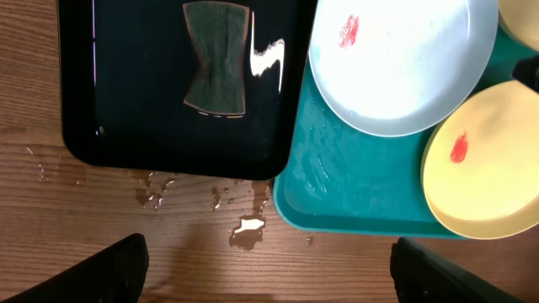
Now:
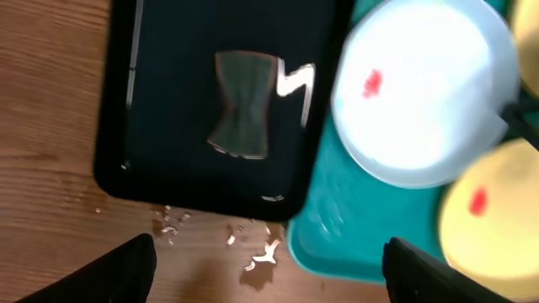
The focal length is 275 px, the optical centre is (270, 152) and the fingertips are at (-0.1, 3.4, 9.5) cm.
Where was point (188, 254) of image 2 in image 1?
[175, 220]
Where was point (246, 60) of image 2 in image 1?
[216, 9]
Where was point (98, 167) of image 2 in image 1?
[69, 136]
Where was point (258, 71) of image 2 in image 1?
[230, 21]
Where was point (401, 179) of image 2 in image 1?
[382, 130]
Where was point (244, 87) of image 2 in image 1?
[216, 39]
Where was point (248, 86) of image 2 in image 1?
[220, 38]
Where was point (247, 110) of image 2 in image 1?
[221, 66]
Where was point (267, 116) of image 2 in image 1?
[243, 72]
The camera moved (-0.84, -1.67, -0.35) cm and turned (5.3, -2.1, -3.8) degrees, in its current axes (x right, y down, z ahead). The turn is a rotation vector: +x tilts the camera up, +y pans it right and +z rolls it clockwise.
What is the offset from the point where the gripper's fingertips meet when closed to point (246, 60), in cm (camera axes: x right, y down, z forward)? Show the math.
Same point in image 1: (216, 9)
Lens distortion: small
With the camera's turn undone = (216, 9) rotated by (-5.3, 2.1, 3.8) degrees = (237, 38)
Disparity in y = 38 - 60 = -22 px
Pixels from centre = 38 - 152 = -114 px
Depth = (focal length × move down - pixels from centre × move ahead) / disparity = (275 × (-1.67) - (-114) × (-0.35)) / (-22) = (-459.25 - 39.9) / (-22) = -499.15 / (-22) = 22.7 cm
Right of the camera = (x - centre x) × depth / focal length = (246 - 270) × 22.7 / 275 = -2.0 cm
Down from the camera = (y - centre y) × depth / focal length = (60 - 152) × 22.7 / 275 = -7.6 cm
From the fingertips = (right, down, depth) - fingertips = (-2.0, -7.6, 22.7) - (-0.1, 3.4, 9.5) = (-1.9, -11.0, 13.2) cm
Between the fingers? no
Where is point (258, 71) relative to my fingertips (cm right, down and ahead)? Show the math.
Same point in image 1: (230, 21)
Lens distortion: small
With the camera's turn undone = (230, 21) rotated by (-5.3, 2.1, 3.8) degrees = (249, 50)
Disparity in y = 50 - 71 = -21 px
Pixels from centre = 50 - 152 = -102 px
Depth = (focal length × move down - pixels from centre × move ahead) / disparity = (275 × (-1.67) - (-102) × (-0.35)) / (-21) = (-459.25 - 35.7) / (-21) = -494.95 / (-21) = 23.6 cm
Right of the camera = (x - centre x) × depth / focal length = (258 - 270) × 23.6 / 275 = -1.0 cm
Down from the camera = (y - centre y) × depth / focal length = (71 - 152) × 23.6 / 275 = -7.0 cm
From the fingertips = (right, down, depth) - fingertips = (-1.0, -7.0, 23.6) - (-0.1, 3.4, 9.5) = (-0.9, -10.4, 14.1) cm
Between the fingers? no
